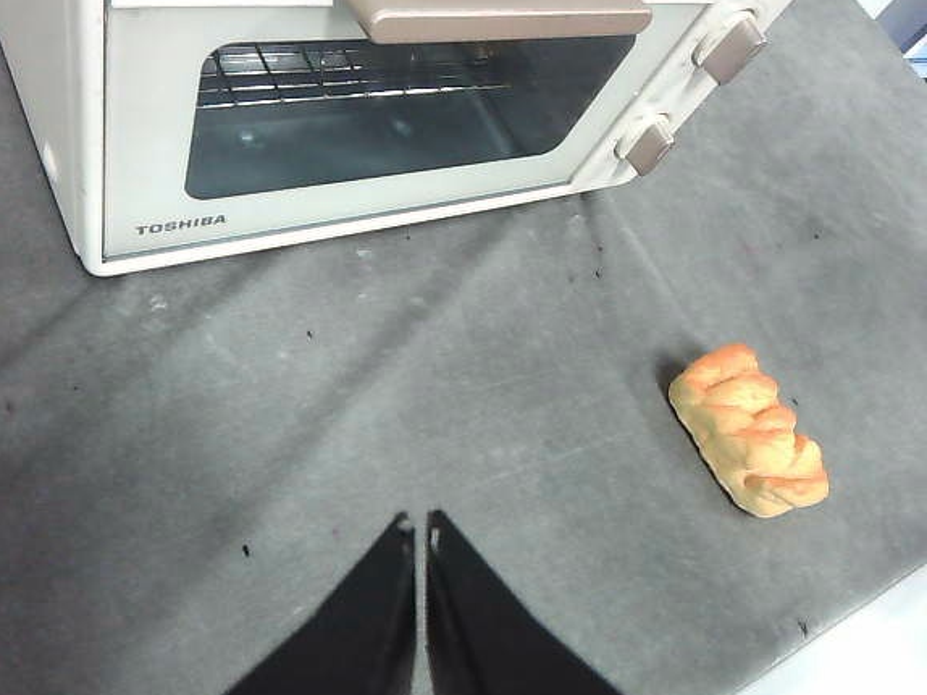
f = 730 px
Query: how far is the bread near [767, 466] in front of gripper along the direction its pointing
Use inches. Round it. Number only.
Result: 10
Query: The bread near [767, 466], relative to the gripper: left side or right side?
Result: right
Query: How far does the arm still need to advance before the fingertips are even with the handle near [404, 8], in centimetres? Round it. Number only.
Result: 15
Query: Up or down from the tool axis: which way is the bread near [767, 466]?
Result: down
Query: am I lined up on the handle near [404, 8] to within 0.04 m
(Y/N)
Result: N
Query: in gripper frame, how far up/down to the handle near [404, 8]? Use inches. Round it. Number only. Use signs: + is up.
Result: 4
